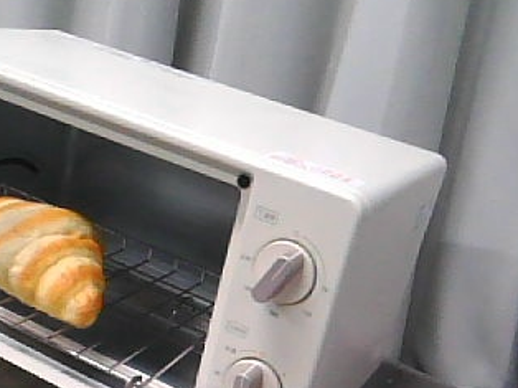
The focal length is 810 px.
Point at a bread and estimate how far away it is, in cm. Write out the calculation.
Pixel: (38, 251)
Edges: (16, 298), (58, 208)
Size in the image = √((58 - 16)² + (298 - 208)²) = 99 px
Actual size ≈ 6.4 cm
Depth = focal length · actual size / size in the image = 810 · 6.4 / 99 = 52.4 cm
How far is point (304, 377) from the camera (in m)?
0.46
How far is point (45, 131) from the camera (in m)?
0.68
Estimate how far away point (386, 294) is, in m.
0.56
